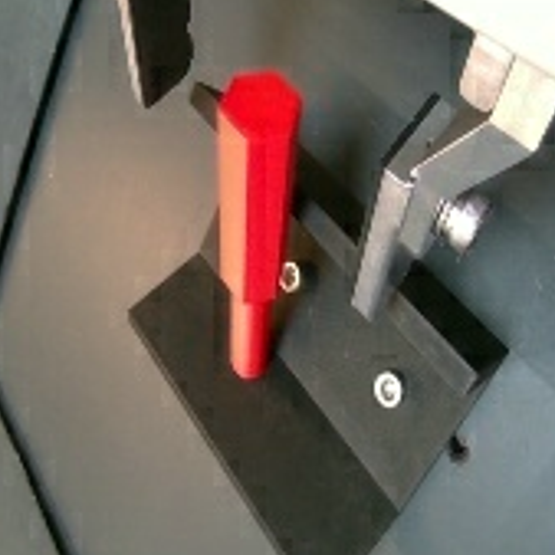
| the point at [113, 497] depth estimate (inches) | 11 |
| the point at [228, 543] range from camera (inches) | 9 |
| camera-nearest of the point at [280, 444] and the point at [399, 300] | point at [399, 300] |
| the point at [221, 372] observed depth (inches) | 8 |
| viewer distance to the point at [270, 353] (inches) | 9 |
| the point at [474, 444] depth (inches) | 7 |
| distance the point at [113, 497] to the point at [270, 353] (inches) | 5 |
